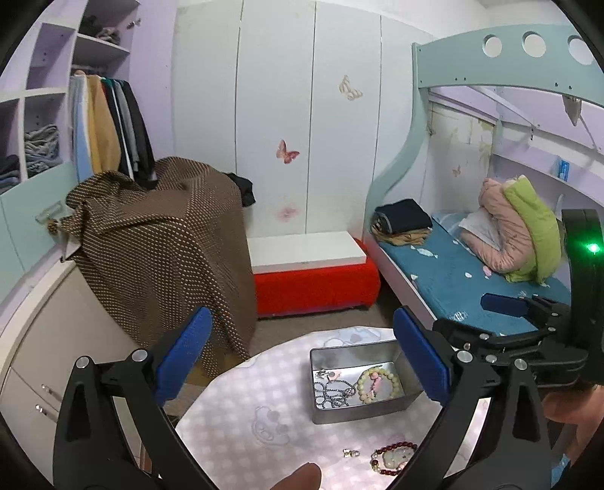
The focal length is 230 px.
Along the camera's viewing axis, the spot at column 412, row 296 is 95 cm out.
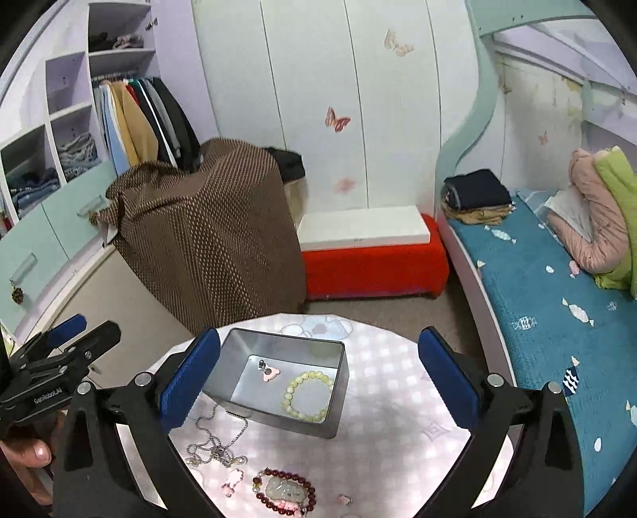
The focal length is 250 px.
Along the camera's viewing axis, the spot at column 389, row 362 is 28 cm out.
